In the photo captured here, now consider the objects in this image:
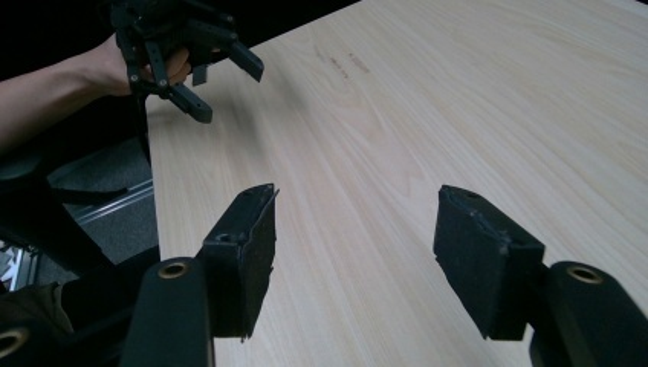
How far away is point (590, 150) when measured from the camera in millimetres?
288

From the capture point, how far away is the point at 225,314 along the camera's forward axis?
73mm

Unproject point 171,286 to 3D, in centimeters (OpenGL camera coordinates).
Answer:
(-2.8, -1.9, -6.1)

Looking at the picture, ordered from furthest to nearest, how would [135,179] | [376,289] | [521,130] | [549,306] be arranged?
1. [135,179]
2. [521,130]
3. [376,289]
4. [549,306]

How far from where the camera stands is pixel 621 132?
293 mm

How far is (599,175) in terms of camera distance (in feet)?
0.899

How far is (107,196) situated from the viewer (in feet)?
4.185

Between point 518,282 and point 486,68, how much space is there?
1.207 feet

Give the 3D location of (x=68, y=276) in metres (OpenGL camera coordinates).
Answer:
(-0.929, -0.337, -1.198)

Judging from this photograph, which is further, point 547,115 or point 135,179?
point 135,179

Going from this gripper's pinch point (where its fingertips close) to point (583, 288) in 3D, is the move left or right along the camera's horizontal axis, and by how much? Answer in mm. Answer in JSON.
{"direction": "right", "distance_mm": 39}

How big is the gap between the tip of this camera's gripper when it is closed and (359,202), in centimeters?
19.8

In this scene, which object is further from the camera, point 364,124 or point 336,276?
point 364,124

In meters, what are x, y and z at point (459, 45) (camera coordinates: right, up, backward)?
(0.167, 0.170, -0.406)

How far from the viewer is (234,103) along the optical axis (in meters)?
0.435

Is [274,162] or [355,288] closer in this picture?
[355,288]

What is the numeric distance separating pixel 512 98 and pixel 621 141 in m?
0.098

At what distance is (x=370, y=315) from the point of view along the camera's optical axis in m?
0.249

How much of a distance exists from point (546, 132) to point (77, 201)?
1.474 m

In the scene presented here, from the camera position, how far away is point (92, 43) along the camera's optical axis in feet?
2.808

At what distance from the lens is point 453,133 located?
330 millimetres

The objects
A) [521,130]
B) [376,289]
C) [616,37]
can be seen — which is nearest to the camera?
[376,289]

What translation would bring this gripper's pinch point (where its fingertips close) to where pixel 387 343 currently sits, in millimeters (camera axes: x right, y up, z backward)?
(37, -107, -123)

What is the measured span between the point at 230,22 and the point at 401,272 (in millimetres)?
296

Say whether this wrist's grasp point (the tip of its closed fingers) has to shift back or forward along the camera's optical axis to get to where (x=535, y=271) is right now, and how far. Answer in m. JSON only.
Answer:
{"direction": "back", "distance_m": 0.044}

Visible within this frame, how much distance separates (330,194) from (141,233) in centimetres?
110.4

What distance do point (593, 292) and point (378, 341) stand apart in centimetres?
20.1
